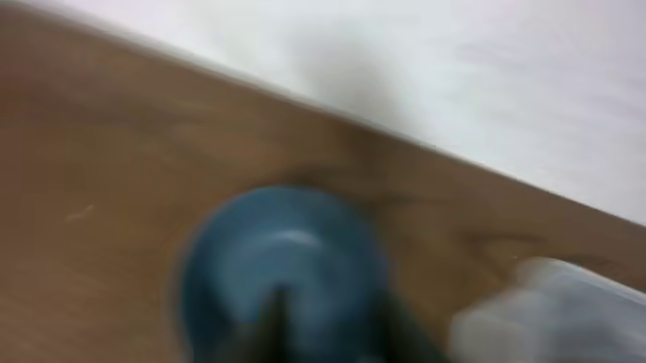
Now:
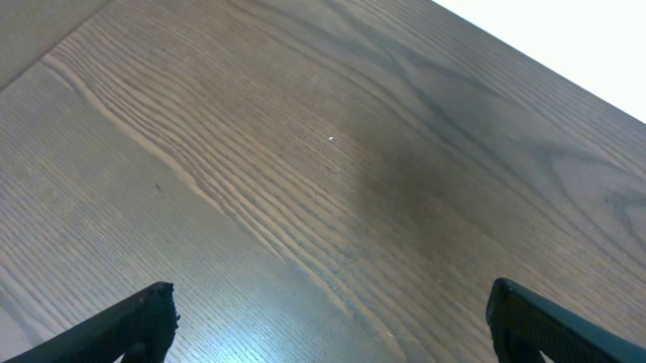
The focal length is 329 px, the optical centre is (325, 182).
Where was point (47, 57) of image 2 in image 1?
out of view
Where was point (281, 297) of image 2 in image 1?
out of view
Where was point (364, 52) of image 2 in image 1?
[131, 112]
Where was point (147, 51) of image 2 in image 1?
out of view
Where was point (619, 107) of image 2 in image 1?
[375, 123]
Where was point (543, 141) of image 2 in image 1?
[315, 164]
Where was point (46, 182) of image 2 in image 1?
out of view
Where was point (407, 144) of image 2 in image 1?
[181, 194]
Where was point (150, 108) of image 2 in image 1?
out of view
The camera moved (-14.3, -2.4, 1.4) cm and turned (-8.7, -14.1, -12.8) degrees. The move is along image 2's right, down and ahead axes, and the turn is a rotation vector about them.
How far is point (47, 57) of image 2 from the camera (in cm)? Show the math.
In image 1: out of view, so can't triangulate
Depth by eye ≈ 37.7 cm
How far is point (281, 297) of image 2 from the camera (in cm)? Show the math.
In image 1: out of view, so can't triangulate
Depth by eye ≈ 30.4 cm
